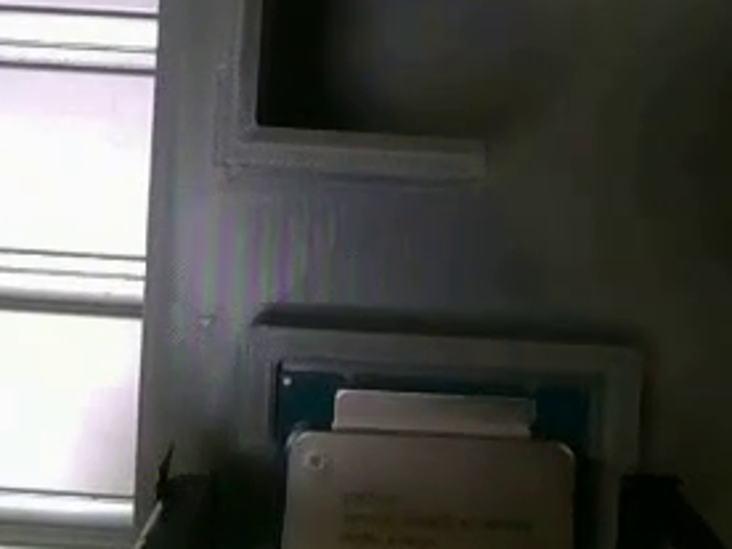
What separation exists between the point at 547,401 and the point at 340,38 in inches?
2.46

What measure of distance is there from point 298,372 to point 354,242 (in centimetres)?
2.2

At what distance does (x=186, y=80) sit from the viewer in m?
0.160

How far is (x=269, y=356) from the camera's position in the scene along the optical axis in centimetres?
15.6

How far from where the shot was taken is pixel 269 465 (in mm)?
157

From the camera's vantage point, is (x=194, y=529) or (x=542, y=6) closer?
(x=194, y=529)

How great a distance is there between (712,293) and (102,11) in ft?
0.349

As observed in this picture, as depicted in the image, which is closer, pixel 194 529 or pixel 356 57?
pixel 194 529

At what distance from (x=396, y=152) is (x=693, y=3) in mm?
65

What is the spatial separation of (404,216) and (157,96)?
0.043 metres

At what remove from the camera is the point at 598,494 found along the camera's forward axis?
15.9cm

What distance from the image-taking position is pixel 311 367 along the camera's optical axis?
155mm

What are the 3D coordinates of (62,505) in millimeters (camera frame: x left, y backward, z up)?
(51, -176, -38)

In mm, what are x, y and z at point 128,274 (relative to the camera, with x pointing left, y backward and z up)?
(39, -171, 0)

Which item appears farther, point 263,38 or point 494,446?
point 494,446

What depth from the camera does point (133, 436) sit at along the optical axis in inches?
6.83

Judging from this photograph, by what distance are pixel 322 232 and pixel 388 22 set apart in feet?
0.111

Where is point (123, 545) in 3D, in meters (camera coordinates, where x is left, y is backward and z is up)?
(0.040, -0.176, -0.044)

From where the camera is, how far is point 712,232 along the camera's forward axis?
0.536 ft

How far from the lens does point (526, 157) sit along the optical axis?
0.530 feet

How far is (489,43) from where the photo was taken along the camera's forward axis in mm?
160
